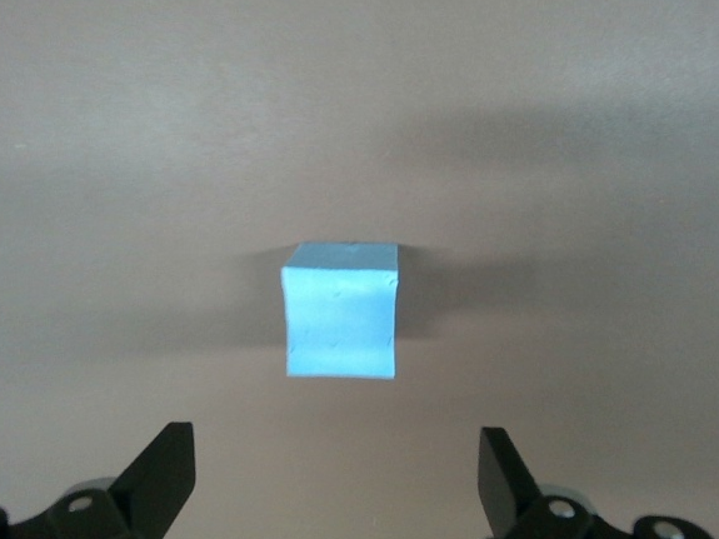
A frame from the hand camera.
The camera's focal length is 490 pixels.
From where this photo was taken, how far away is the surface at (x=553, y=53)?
27.0 centimetres or so.
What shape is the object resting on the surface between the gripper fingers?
It is roughly a cube, with slightly uneven sides.
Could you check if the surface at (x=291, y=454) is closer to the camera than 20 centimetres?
no
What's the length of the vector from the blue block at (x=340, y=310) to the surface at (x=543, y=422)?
My estimate is 17.8 centimetres.
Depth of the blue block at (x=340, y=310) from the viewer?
The camera is 25.0 centimetres from the blue block at (x=340, y=310).
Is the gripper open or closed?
The gripper is open, with its two fingers spread well apart.
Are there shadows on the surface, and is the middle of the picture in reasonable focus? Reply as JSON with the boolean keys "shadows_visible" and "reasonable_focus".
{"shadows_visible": true, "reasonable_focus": true}
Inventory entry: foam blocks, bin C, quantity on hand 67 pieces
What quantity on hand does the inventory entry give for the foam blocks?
67 pieces
